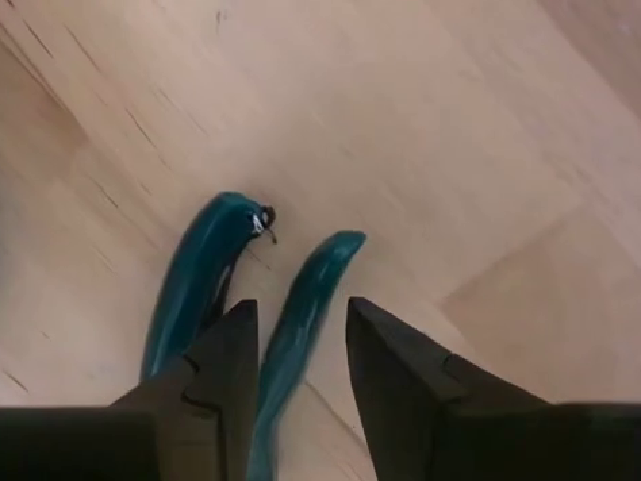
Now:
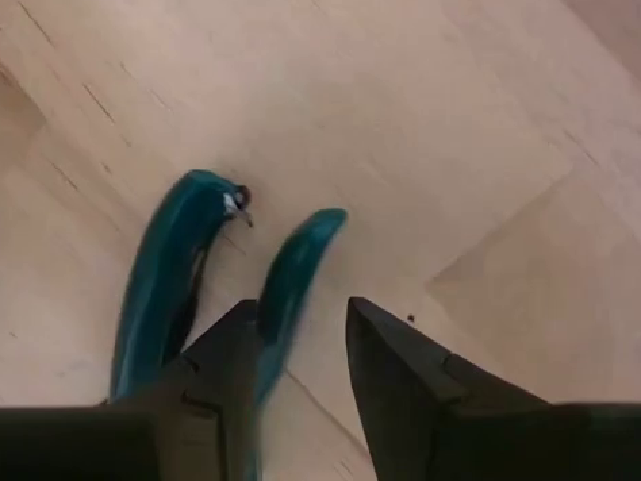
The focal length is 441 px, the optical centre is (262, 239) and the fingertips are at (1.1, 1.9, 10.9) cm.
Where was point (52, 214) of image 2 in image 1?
[91, 227]
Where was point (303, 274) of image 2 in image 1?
[324, 290]
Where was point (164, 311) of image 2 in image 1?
[194, 322]
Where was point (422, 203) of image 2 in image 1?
[438, 228]
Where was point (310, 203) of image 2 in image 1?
[331, 224]
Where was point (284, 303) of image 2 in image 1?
[305, 316]
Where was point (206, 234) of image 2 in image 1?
[233, 251]
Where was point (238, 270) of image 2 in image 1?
[263, 284]
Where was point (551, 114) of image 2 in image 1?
[561, 152]
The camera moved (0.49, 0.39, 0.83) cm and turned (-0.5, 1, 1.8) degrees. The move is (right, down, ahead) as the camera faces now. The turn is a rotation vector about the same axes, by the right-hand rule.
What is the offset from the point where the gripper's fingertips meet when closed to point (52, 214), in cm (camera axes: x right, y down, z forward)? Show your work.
Match in image 1: (91, 227)
Lens distortion: small
With the camera's turn undone = (91, 227) rotated by (0.5, -1, -1.8) degrees = (82, 229)
Parallax in x = 82 - 52 = 30 px
Pixels from centre = 82 - 262 = -180 px
Depth = (focal length * move right - pixels from centre * move ahead) / parallax = (441 * 0.49 - (-180) * 0.83) / 30 = (216.09 - (-149.4)) / 30 = 365.49 / 30 = 12.2 cm
Right of the camera = (x - centre x) * depth / focal length = (52 - 262) * 12.2 / 441 = -5.8 cm
Down from the camera = (y - centre y) * depth / focal length = (214 - 239) * 12.2 / 441 = -0.7 cm
Offset = (right, down, depth) - fingertips = (-5.8, -0.7, 12.2) - (1.1, 1.9, 10.9) = (-6.9, -2.6, 1.3) cm
Between the fingers? no
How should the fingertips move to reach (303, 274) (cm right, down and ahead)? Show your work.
Match in image 1: (324, 290)
Lens distortion: small
With the camera's turn undone = (324, 290) rotated by (0.5, -1, -1.8) degrees = (318, 284)
Parallax in x = 318 - 303 = 15 px
Pixels from centre = 318 - 262 = 56 px
Depth = (focal length * move right - pixels from centre * move ahead) / parallax = (441 * 0.49 - 56 * 0.83) / 15 = (216.09 - 46.48) / 15 = 169.61 / 15 = 11.3 cm
Right of the camera = (x - centre x) * depth / focal length = (303 - 262) * 11.3 / 441 = 1.1 cm
Down from the camera = (y - centre y) * depth / focal length = (274 - 239) * 11.3 / 441 = 0.9 cm
Offset = (right, down, depth) - fingertips = (1.1, 0.9, 11.3) - (1.1, 1.9, 10.9) = (0.0, -1.0, 0.4) cm
Between the fingers? maybe
